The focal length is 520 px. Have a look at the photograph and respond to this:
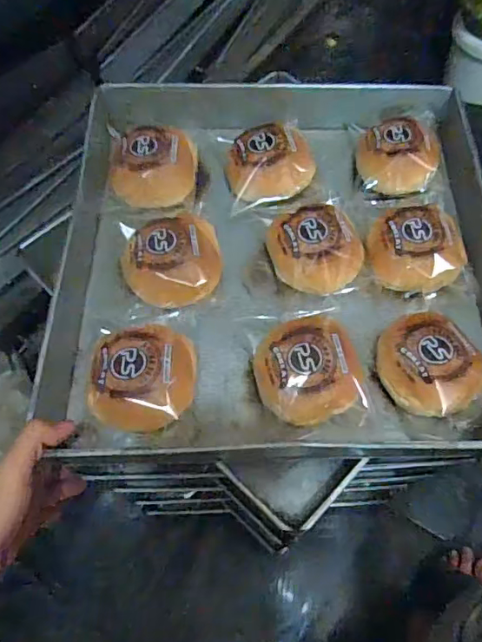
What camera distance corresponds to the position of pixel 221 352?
499 millimetres

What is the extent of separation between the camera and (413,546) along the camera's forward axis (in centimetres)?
86.9

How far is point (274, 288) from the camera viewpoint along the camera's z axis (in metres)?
0.536

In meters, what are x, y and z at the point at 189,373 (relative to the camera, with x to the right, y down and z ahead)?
(-0.045, 0.047, 0.476)

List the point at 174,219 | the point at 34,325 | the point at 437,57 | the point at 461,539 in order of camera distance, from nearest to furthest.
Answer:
the point at 174,219 → the point at 461,539 → the point at 34,325 → the point at 437,57

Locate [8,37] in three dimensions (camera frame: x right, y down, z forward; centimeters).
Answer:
(-32.5, -39.8, 75.6)

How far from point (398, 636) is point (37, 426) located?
73.4 cm

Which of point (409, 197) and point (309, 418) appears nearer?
point (309, 418)

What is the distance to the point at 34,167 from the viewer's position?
0.899m

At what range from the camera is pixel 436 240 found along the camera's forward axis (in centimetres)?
50.0

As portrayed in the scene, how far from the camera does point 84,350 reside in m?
0.503

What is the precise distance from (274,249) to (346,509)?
576mm

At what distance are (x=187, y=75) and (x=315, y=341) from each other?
0.809m

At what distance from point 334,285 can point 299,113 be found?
0.240m

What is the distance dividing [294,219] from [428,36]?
1121 mm

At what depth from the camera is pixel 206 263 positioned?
514 mm

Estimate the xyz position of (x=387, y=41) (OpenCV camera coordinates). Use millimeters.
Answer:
(398, -758, 1375)

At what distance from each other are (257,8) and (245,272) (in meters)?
0.829

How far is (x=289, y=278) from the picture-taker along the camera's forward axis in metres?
0.508

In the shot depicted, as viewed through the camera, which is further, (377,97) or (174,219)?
(377,97)

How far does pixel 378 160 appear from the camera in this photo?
55.4 cm

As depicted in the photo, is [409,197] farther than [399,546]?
No

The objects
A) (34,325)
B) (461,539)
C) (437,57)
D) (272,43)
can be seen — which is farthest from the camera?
(437,57)
